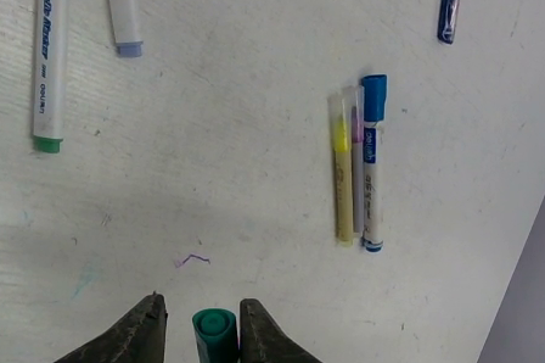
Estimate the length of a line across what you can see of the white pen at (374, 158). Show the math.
Real span ≈ 14.2 cm
Edge pixels: (374, 76), (374, 251)
Span in the image = 251 − 76 = 175 px
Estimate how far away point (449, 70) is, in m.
0.41
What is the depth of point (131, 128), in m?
0.24
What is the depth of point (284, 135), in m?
0.31
